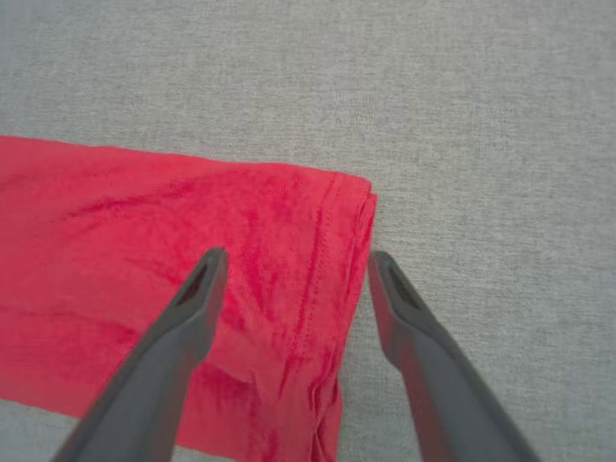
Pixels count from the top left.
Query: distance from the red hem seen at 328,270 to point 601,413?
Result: Around 0.122m.
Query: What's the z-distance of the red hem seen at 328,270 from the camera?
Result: Roughly 0.154m.
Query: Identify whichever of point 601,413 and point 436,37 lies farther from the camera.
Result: The more distant is point 436,37.
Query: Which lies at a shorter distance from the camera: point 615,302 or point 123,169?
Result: Closer: point 615,302
